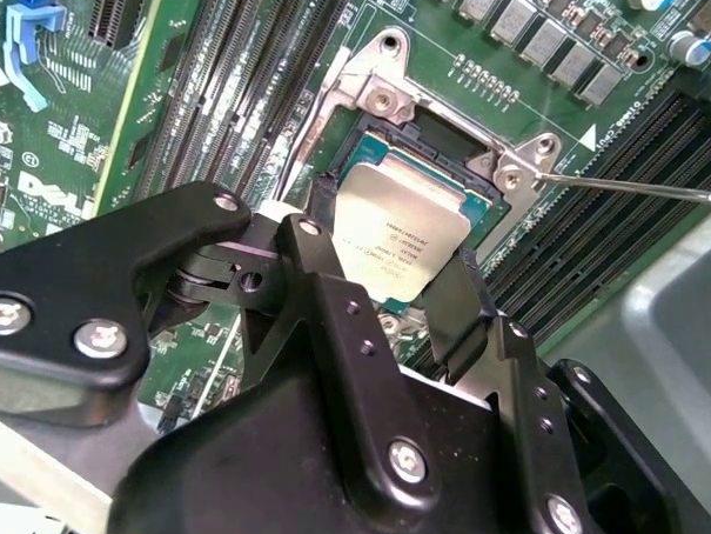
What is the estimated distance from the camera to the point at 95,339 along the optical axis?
62mm

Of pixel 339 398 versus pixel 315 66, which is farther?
pixel 315 66

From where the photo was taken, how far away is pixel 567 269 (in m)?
0.166

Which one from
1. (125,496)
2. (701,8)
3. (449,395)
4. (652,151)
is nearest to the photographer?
(125,496)

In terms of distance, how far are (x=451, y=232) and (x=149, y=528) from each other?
0.120 m

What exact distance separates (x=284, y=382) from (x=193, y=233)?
0.123 feet

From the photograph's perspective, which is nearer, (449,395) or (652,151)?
(449,395)

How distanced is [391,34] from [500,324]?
0.082 metres

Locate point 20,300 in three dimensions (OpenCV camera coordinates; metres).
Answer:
(-0.044, 0.004, 0.061)

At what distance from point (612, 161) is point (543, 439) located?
95mm

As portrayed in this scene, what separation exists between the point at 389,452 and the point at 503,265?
11.7cm

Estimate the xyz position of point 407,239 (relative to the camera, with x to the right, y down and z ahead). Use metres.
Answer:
(0.017, -0.009, 0.150)

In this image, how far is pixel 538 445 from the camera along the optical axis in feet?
0.267

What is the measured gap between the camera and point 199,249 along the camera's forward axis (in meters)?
0.098

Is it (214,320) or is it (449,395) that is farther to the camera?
(214,320)

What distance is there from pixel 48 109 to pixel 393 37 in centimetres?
10.5

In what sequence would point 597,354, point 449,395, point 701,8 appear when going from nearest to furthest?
point 449,395 → point 701,8 → point 597,354

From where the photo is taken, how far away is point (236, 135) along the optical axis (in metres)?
0.140

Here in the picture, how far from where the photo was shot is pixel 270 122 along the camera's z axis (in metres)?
0.138

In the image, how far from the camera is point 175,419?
0.711 feet

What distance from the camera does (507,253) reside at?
6.45 inches

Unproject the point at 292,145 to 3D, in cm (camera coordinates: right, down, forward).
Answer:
(-1.9, -3.7, 14.2)

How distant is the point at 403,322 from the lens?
180mm
